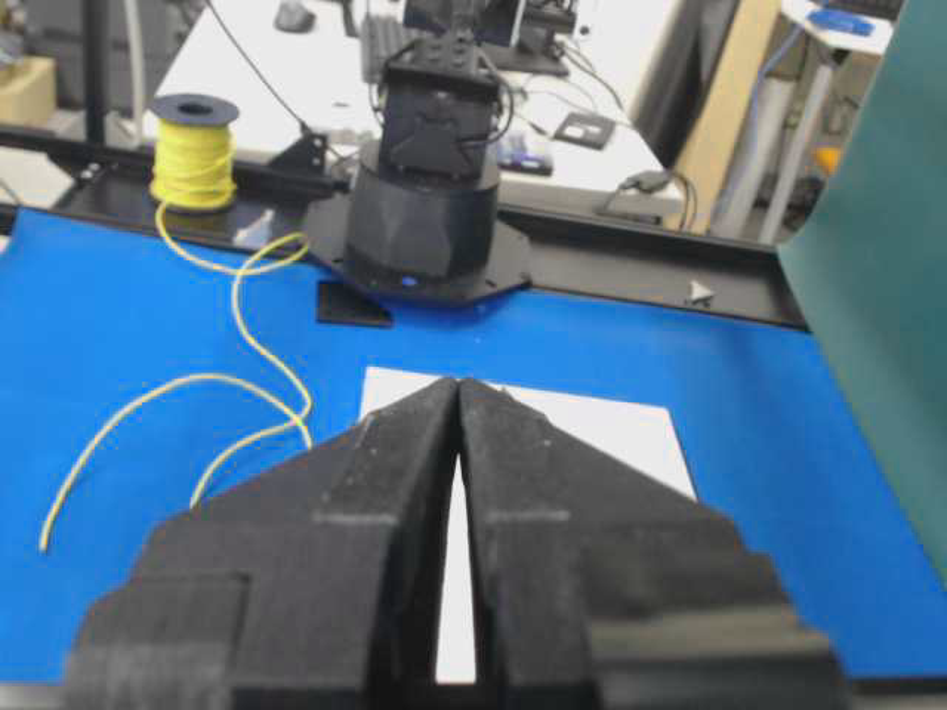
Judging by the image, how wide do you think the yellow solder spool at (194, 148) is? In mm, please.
69 mm
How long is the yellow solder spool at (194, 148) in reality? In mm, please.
112 mm
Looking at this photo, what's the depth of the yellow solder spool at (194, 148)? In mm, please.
848 mm
